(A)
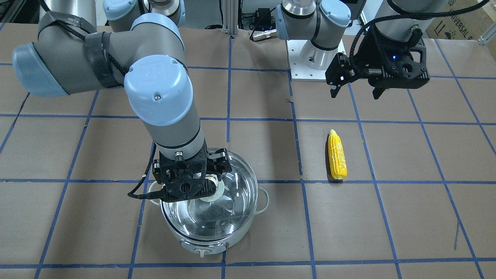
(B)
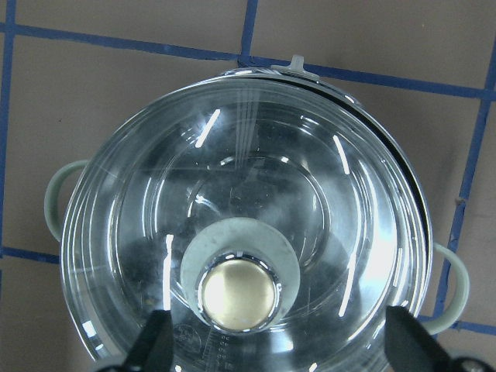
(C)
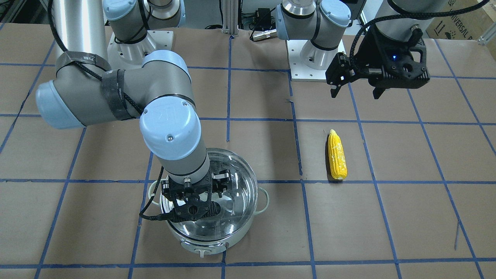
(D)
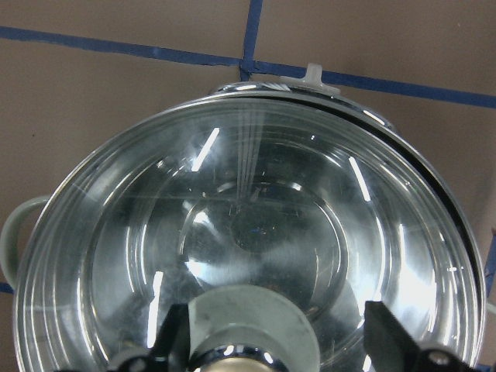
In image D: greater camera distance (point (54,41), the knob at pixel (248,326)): point (54,41)
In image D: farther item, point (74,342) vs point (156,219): point (156,219)
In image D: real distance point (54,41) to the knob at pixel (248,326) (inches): 11.8
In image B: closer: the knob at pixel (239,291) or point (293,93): knob at pixel (239,291)
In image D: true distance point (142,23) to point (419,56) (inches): 9.2
